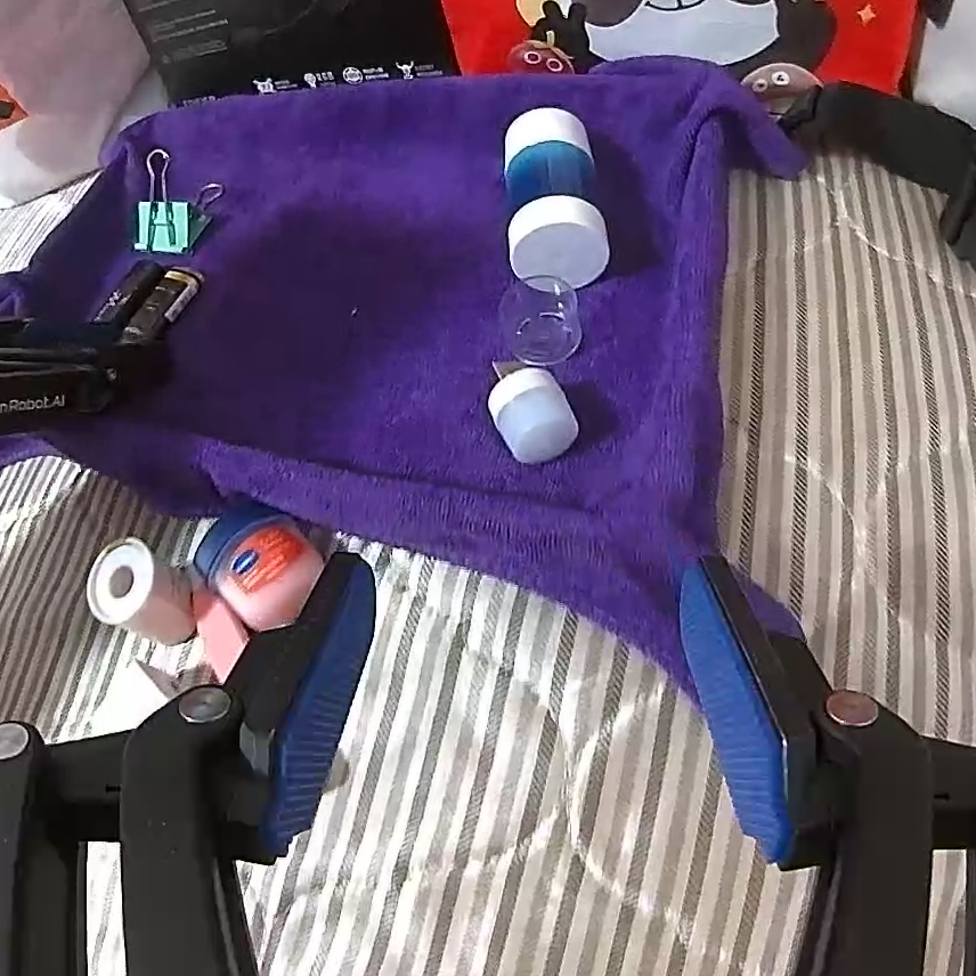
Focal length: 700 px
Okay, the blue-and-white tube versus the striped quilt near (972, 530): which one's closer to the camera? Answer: the striped quilt
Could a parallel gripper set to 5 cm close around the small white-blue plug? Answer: yes
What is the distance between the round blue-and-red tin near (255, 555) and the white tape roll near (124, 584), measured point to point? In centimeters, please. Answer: ~5.1 cm
